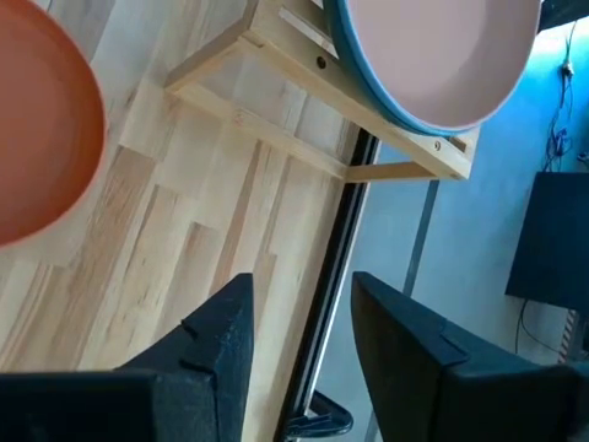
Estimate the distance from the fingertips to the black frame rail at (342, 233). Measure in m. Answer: 0.403 metres
